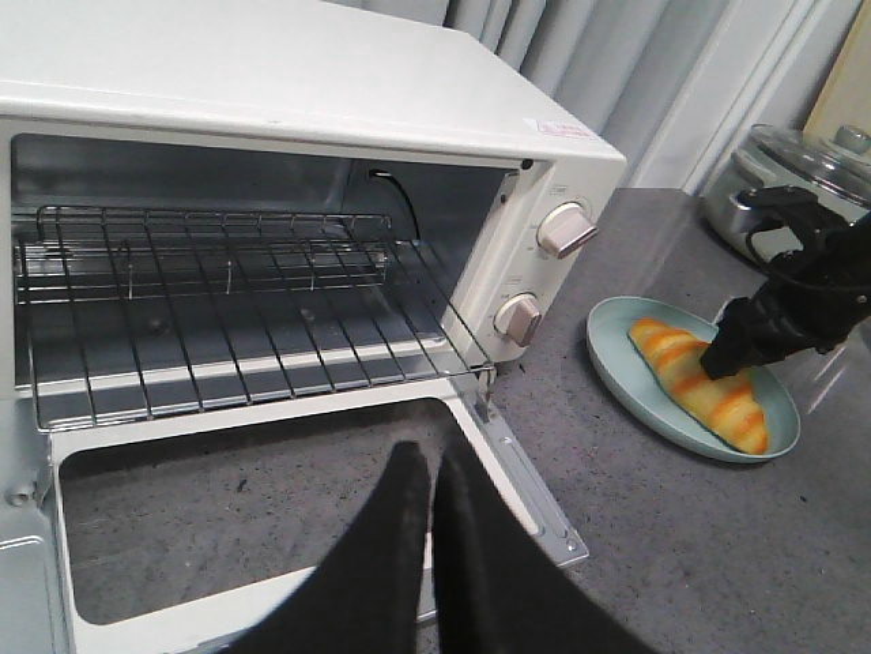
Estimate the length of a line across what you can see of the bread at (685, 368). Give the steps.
Actual span ≈ 13.8 cm
Endpoints: (631, 329), (766, 428)
Span in the image = √((766 - 631)² + (428 - 329)²) = 167 px
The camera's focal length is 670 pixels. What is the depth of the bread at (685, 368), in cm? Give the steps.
Depth = focal length × actual span / span in the image = 670 × 13.8 / 167 = 55.4 cm
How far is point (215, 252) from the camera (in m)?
0.506
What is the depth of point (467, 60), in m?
0.481
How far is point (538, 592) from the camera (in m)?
0.068
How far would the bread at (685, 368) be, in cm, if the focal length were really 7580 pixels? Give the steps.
Depth = focal length × actual span / span in the image = 7580 × 13.8 / 167 = 626.4 cm
